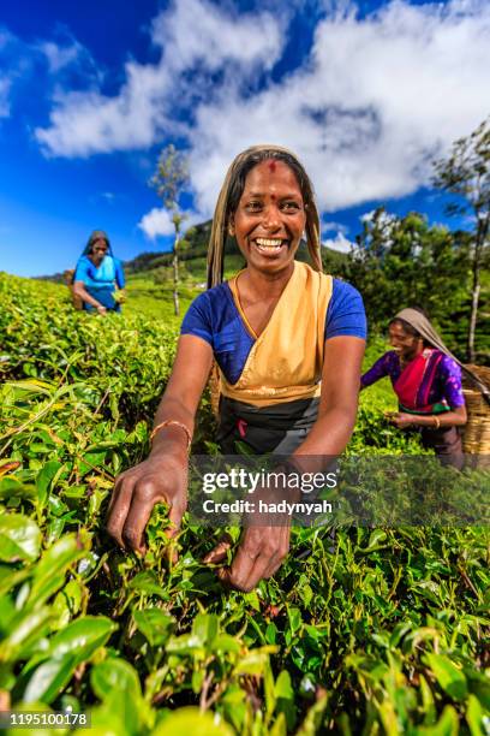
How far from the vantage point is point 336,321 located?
1.97 m

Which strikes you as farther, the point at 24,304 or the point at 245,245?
the point at 24,304

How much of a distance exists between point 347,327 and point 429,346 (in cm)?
378

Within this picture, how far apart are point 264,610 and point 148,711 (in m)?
0.55

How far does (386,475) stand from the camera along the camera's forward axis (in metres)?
2.05

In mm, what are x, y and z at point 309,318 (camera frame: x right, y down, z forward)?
(349, -271, 2051)

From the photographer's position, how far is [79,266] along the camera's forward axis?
614 centimetres

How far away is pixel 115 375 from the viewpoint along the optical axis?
2305 mm

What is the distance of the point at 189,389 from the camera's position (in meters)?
1.82

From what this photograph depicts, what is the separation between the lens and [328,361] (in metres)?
1.88

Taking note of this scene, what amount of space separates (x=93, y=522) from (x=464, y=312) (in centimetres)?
4890

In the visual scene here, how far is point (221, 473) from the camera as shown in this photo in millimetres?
1374

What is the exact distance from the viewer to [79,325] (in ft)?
9.30

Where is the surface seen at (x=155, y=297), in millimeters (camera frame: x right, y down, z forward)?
(-13540, -10632, 57125)

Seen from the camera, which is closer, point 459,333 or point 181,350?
point 181,350

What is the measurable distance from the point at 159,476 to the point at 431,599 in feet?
2.57

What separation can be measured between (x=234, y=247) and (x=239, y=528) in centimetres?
230

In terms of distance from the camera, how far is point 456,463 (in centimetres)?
485

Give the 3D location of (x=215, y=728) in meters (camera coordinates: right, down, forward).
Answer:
(-0.03, 0.33, 0.34)

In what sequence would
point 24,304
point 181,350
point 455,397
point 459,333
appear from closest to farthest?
1. point 181,350
2. point 24,304
3. point 455,397
4. point 459,333

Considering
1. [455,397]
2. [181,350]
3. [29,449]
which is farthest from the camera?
[455,397]

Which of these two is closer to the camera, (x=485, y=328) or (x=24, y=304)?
(x=24, y=304)

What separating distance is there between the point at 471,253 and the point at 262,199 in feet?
98.3
